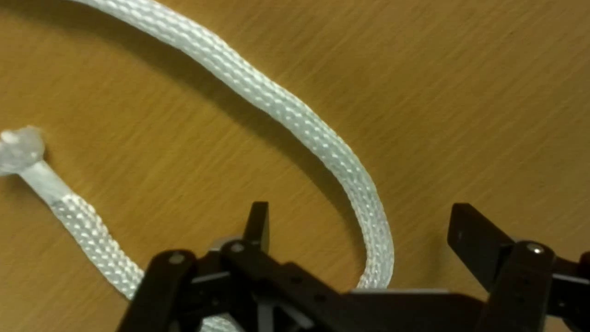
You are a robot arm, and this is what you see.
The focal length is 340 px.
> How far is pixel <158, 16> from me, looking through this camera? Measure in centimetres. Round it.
It's roughly 14 cm from the lens.
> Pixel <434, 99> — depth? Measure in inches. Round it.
Roughly 6 in.
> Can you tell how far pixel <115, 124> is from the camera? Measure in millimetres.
Somewhere near 164 mm.
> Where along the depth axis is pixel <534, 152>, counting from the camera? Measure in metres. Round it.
About 0.17 m.
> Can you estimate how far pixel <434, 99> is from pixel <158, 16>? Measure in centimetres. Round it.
I'd say 13 cm.
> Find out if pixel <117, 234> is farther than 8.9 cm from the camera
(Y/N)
Y.
